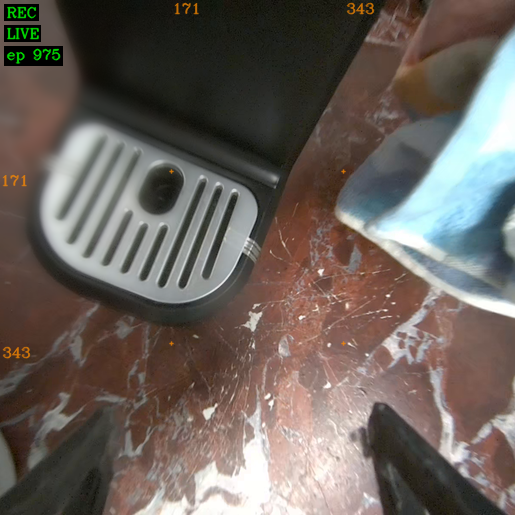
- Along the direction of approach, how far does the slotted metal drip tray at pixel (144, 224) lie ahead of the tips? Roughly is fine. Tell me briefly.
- Around 74 millimetres to go.
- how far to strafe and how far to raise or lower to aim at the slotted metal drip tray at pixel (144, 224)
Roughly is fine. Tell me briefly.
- 49 millimetres left and 36 millimetres up, then it's aligned.
